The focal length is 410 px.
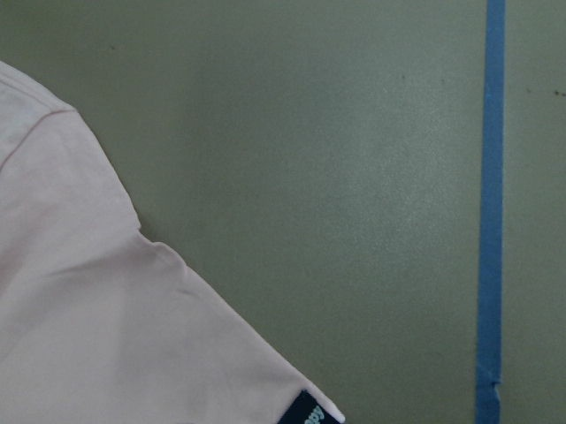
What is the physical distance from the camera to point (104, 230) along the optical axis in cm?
20.1

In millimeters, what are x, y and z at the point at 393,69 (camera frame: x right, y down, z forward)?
(61, -78, 226)

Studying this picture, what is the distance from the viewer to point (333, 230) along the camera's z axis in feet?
0.643

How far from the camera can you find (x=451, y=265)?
0.615ft

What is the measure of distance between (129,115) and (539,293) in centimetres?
22.2

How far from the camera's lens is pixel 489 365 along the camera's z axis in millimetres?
172

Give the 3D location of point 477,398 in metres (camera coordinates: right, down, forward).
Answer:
(0.079, 0.078, 0.168)

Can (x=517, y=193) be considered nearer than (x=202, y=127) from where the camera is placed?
Yes

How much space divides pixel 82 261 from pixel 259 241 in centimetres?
8.6

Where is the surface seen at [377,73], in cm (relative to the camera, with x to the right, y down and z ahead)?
(5.1, -7.6, 22.6)

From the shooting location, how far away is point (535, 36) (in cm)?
22.9

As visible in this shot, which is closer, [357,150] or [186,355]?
[186,355]

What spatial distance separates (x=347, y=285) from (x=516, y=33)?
0.175 meters

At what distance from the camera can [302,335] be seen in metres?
0.180

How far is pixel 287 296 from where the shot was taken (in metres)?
0.186

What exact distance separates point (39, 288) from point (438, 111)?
8.55 inches

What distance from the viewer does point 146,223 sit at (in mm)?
202

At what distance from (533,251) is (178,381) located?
6.68 inches

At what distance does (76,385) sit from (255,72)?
0.586 feet

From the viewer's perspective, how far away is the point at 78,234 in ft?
0.660
